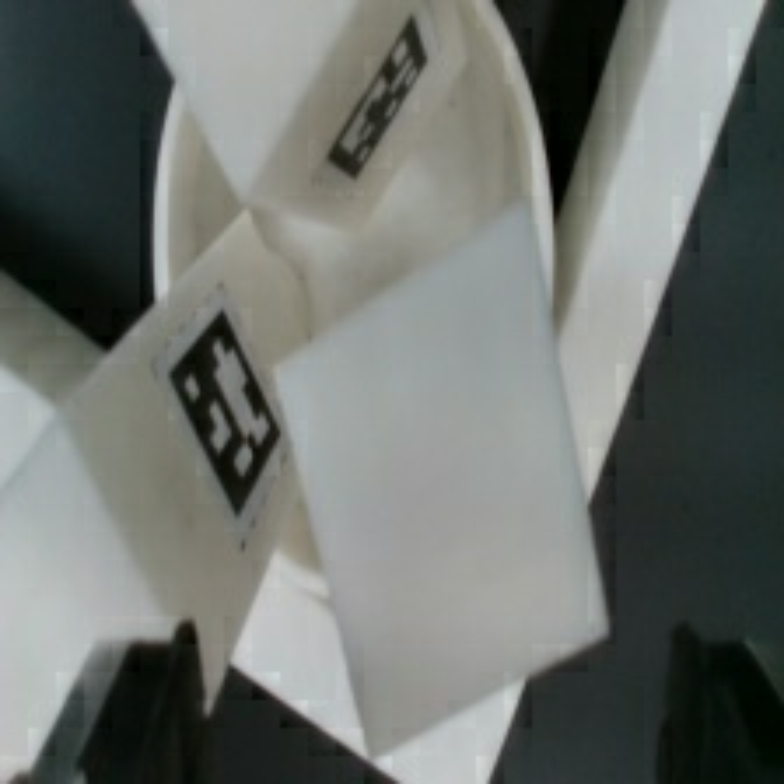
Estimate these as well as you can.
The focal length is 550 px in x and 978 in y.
Measure the width of the white block at x=435, y=446 from the image. Spell it out.
Answer:
Three centimetres.
Camera-to-white block at x=435, y=446 range? Spell it out.
Answer:
Seven centimetres.
